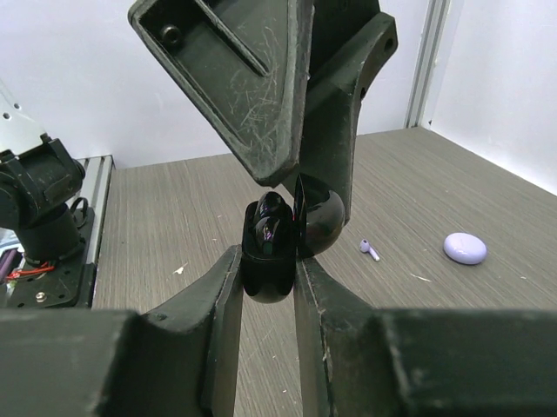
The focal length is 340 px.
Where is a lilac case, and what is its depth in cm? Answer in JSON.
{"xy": [465, 248], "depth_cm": 42.0}
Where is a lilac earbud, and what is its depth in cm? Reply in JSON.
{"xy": [371, 250], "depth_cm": 44.2}
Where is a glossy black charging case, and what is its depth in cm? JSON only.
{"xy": [267, 248], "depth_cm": 12.0}
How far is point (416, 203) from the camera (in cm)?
54.1
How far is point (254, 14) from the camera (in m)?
0.12
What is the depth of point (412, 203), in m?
0.54
